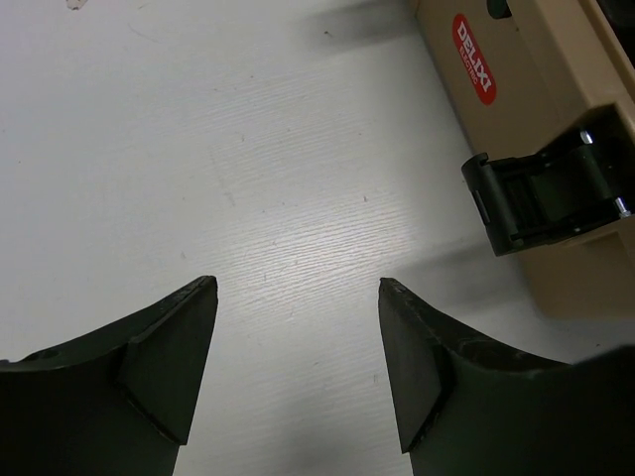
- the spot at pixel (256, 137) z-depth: 36 cm
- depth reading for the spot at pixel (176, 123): 37 cm
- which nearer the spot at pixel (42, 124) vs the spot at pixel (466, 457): the spot at pixel (466, 457)
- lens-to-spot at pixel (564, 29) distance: 18 cm
